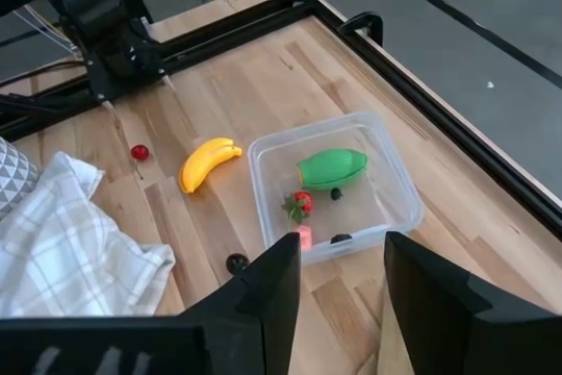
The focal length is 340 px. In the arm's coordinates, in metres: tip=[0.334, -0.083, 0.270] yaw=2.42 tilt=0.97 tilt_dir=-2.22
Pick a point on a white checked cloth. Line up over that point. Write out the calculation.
White checked cloth: at (61, 266)
Going straight down, the gripper lands at: (355, 363)
Error right in the picture ≈ -0.307 m
Error up in the picture ≈ 0.087 m
Picture right, in the arm's axes = (cos(yaw), sin(yaw)) = (cos(2.42), sin(2.42)) = (-0.751, 0.661)
Picture up, in the arm's axes = (-sin(yaw), cos(yaw)) = (-0.661, -0.751)
Move = error right × picture right + error up × picture up = -0.307 × (-0.751, 0.661) + 0.087 × (-0.661, -0.751) = (0.173, -0.268) m
New position = tip + move = (0.334, -0.083) + (0.173, -0.268) = (0.507, -0.351) m
Distance to move = √(0.173² + (-0.268)²) = 0.319 m
Already lined up (within 0.02 m)? 0.319 ≥ 0.02, so no
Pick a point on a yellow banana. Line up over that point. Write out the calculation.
Yellow banana: at (219, 150)
Going straight down, the gripper lands at: (355, 363)
Error right in the picture ≈ -0.172 m
Error up in the picture ≈ 0.265 m
Picture right, in the arm's axes = (cos(yaw), sin(yaw)) = (cos(2.42), sin(2.42)) = (-0.751, 0.661)
Picture up, in the arm's axes = (-sin(yaw), cos(yaw)) = (-0.661, -0.751)
Move = error right × picture right + error up × picture up = -0.172 × (-0.751, 0.661) + 0.265 × (-0.661, -0.751) = (-0.046, -0.313) m
New position = tip + move = (0.334, -0.083) + (-0.046, -0.313) = (0.288, -0.396) m
Distance to move = √((-0.046)² + (-0.313)²) = 0.316 m
Already lined up (within 0.02 m)? 0.316 ≥ 0.02, so no
